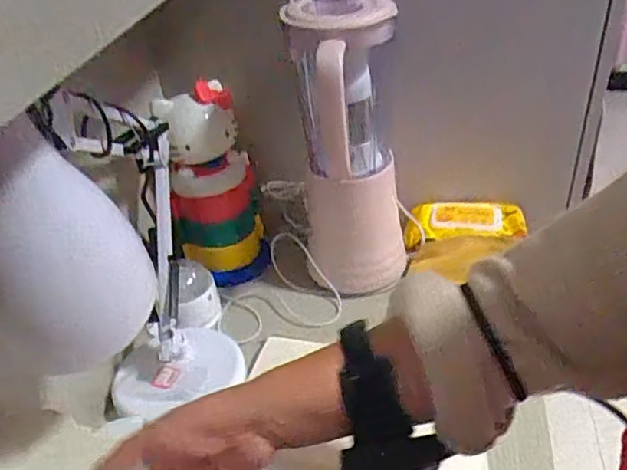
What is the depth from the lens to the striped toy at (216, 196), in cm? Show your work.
Opposite edges: (198, 79), (236, 285)
Real size parallel to the image plane ≈ 27.2 cm
Size in the image = sqrt((236 - 198)^2 + (285 - 79)^2) = 209 px
Focal length ≈ 590 px
Distance from the camera = focal length * real size / size in the image = 590 * 27.2 / 209 = 76.8 cm
